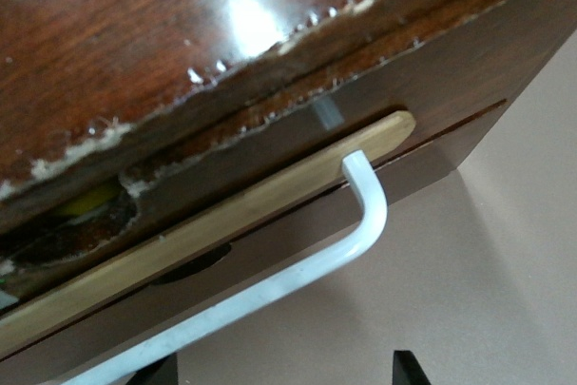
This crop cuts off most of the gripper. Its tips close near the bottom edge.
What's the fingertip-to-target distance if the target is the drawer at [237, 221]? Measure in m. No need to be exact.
approx. 0.08 m
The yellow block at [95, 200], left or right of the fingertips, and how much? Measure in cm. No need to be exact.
left 4 cm
